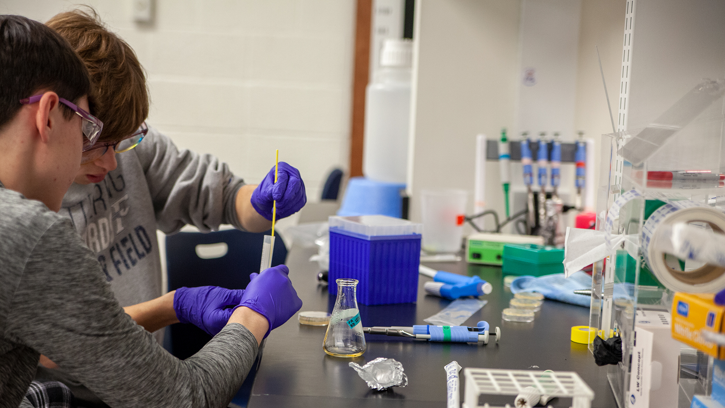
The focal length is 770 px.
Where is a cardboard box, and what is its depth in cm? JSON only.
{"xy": [654, 361], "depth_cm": 104.3}
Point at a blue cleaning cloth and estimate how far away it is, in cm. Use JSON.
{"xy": [566, 287], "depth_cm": 161.8}
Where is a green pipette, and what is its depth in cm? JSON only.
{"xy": [505, 167], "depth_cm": 214.5}
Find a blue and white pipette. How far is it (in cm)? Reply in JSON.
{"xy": [439, 333], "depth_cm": 129.6}
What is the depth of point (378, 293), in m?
1.492
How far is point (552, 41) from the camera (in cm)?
225.6
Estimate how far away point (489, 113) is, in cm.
229.9
